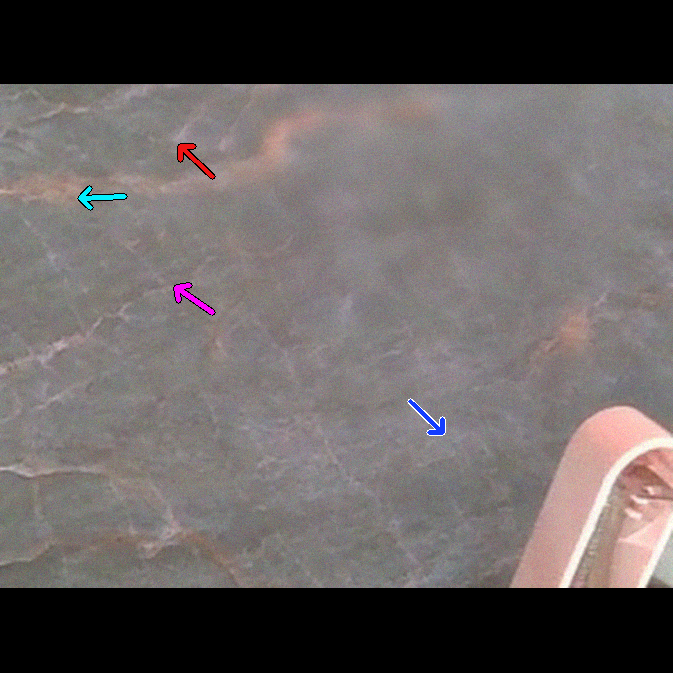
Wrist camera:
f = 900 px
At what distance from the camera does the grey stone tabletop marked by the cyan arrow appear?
About 24 centimetres
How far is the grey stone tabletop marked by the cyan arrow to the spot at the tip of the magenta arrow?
About 4 centimetres
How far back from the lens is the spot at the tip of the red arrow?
About 27 centimetres
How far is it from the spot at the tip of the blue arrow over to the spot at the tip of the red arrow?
About 11 centimetres
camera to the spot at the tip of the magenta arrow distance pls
About 24 centimetres
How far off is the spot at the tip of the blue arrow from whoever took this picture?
About 24 centimetres
